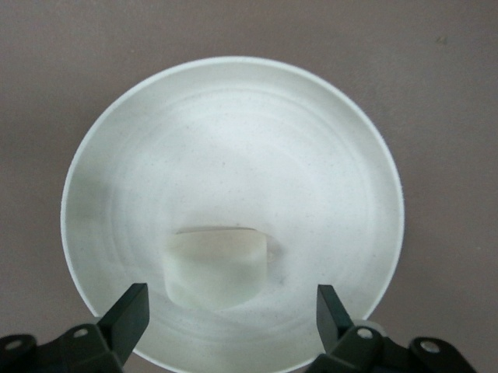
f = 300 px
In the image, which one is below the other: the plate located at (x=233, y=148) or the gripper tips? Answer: The gripper tips
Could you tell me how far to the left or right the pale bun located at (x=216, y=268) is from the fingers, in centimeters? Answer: Left by 1.1 centimeters
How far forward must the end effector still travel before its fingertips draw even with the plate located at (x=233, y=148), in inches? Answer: About 1.1 inches
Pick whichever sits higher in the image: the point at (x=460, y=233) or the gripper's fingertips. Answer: The point at (x=460, y=233)
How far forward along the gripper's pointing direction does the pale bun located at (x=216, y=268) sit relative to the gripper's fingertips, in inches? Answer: About 0.9 inches
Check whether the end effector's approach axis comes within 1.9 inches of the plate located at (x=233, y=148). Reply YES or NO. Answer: NO
